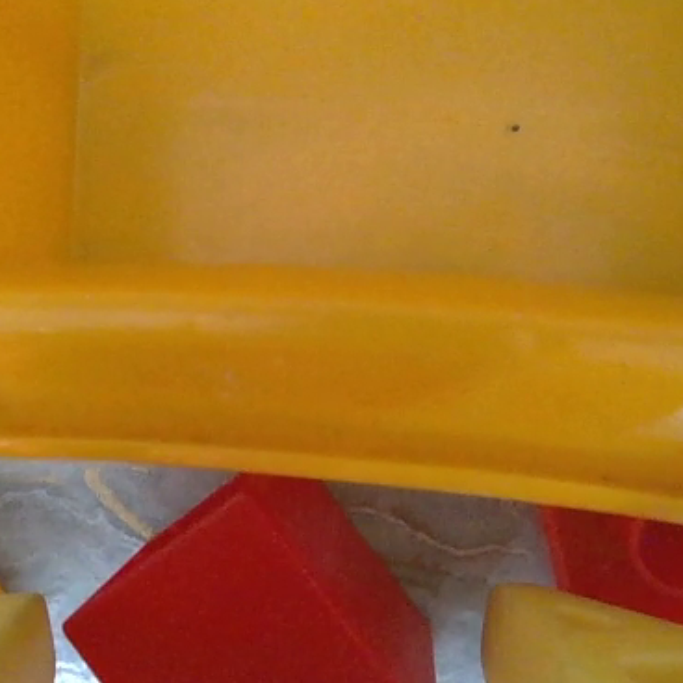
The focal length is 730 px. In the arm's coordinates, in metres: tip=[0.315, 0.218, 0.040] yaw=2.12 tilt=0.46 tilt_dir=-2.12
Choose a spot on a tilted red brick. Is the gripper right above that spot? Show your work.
Tilted red brick: at (242, 617)
Going straight down, the gripper lands at: (268, 624)
Offset right in the picture ≈ -0.002 m
Offset up in the picture ≈ 0.002 m
Picture right, in the arm's axes = (cos(yaw), sin(yaw)) = (cos(2.12), sin(2.12)) = (-0.522, 0.853)
Picture up, in the arm's axes = (-sin(yaw), cos(yaw)) = (-0.853, -0.522)
Move = offset right × picture right + offset up × picture up = -0.002 × (-0.522, 0.853) + 0.002 × (-0.853, -0.522) = (-0.001, -0.003) m
New position = tip + move = (0.315, 0.218) + (-0.001, -0.003) = (0.314, 0.215) m
Length of the move = √((-0.001)² + (-0.003)²) = 0.003 m
Lined up (within 0.02 m)? 0.003 < 0.02, so yes
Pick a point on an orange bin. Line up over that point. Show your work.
Orange bin: at (370, 370)
Going straight down, the gripper lands at: (268, 624)
Offset right in the picture ≈ 0.015 m
Offset up in the picture ≈ 0.034 m
Picture right, in the arm's axes = (cos(yaw), sin(yaw)) = (cos(2.12), sin(2.12)) = (-0.522, 0.853)
Picture up, in the arm's axes = (-sin(yaw), cos(yaw)) = (-0.853, -0.522)
Move = offset right × picture right + offset up × picture up = 0.015 × (-0.522, 0.853) + 0.034 × (-0.853, -0.522) = (-0.037, -0.005) m
New position = tip + move = (0.315, 0.218) + (-0.037, -0.005) = (0.278, 0.213) m
Length of the move = √((-0.037)² + (-0.005)²) = 0.037 m
Lined up to begin with (within 0.02 m)? 0.037 ≥ 0.02, so no
